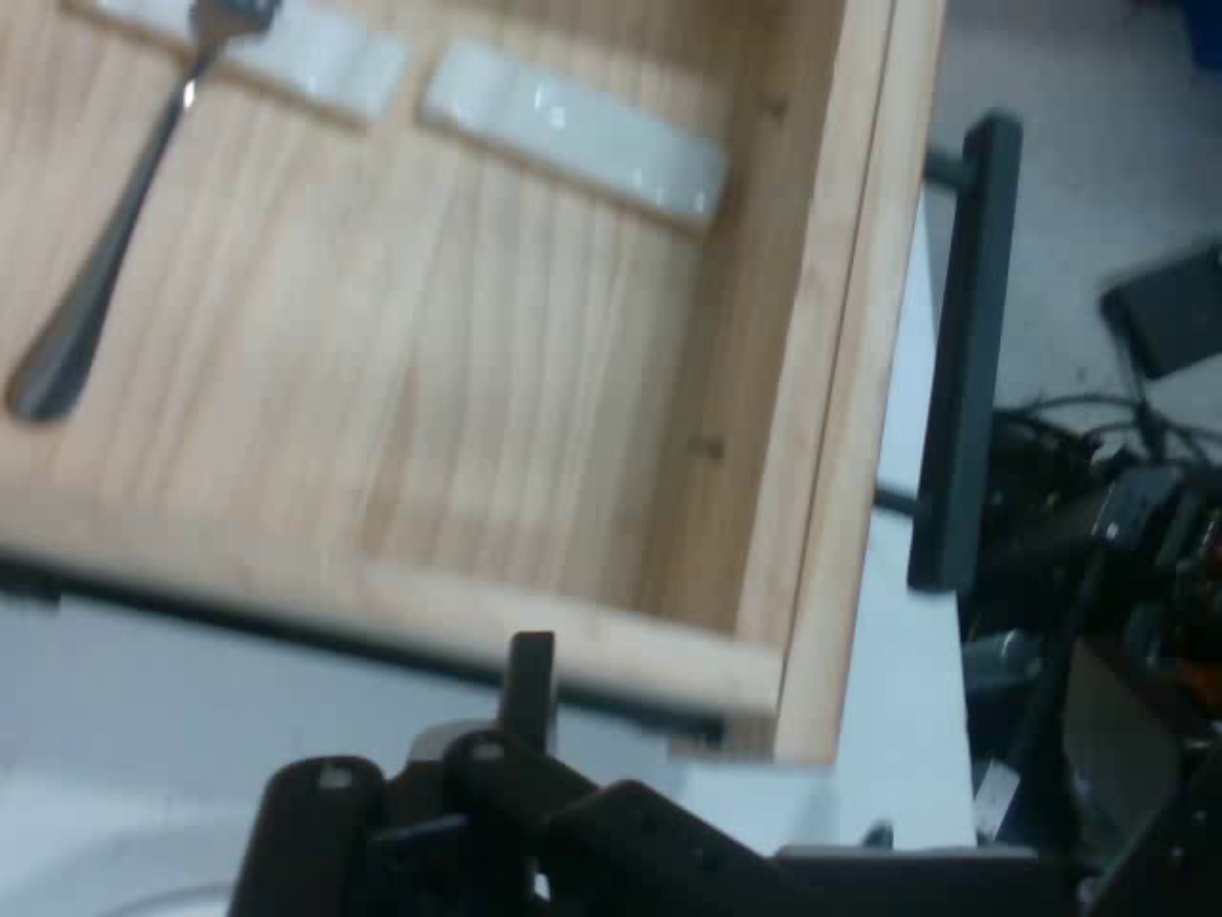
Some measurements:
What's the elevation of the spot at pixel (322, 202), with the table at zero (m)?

0.000 meters.

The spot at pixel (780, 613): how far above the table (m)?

0.092 meters.

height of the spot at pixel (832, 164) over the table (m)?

0.093 meters.

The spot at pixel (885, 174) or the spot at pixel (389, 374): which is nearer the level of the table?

The spot at pixel (389, 374).

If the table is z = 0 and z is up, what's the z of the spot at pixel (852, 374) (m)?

0.093 meters.

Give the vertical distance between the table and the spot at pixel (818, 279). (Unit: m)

0.093 meters.

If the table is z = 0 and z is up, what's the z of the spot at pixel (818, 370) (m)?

0.092 meters.

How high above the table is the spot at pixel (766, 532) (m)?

0.091 meters.

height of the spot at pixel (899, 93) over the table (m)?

0.093 meters.

